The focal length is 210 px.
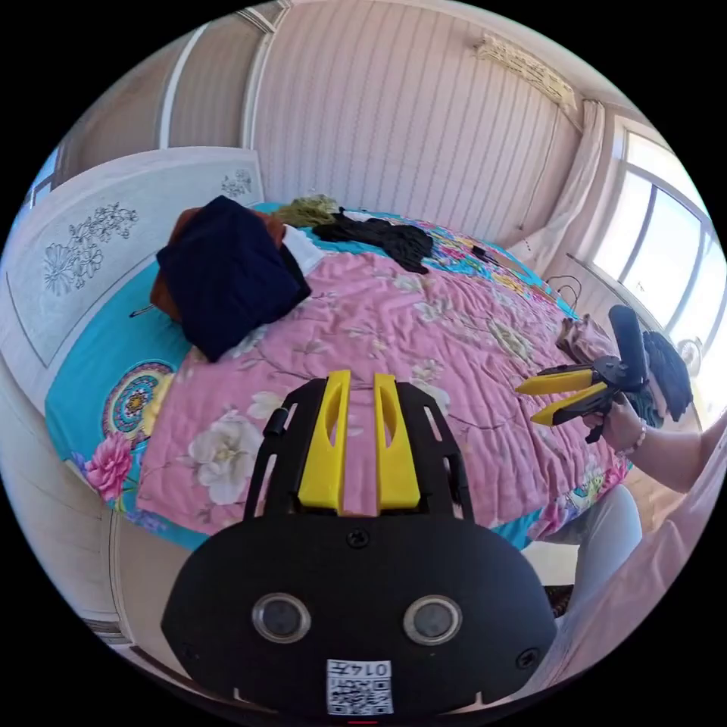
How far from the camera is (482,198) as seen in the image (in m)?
1.343

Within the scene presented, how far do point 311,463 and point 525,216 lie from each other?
100.19 inches

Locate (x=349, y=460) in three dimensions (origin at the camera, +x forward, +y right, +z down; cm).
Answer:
(26.6, -2.2, 11.8)

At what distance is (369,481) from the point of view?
25.5 centimetres

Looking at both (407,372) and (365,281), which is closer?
(407,372)

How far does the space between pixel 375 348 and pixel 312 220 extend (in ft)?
3.244

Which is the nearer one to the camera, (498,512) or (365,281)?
(498,512)

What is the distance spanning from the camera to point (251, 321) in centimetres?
33.7

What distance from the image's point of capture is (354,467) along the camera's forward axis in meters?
0.262

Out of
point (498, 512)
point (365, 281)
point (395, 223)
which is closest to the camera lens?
point (498, 512)

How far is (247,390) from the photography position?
294 millimetres

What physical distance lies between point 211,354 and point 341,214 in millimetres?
1173

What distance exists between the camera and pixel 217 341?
31.0cm

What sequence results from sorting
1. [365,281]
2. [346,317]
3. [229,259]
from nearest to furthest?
[229,259]
[346,317]
[365,281]

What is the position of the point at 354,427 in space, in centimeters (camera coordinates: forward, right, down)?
(29.8, -1.6, 8.1)

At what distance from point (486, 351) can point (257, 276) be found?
1.784ft

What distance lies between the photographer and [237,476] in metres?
0.219

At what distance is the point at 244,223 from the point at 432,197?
182.1 cm

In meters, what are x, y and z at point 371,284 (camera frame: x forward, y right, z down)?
(0.571, 0.015, -0.243)

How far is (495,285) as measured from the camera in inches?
32.16

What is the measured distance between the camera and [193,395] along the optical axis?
0.893 ft

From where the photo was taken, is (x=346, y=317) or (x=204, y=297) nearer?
(x=204, y=297)

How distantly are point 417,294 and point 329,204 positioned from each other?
3.127 feet
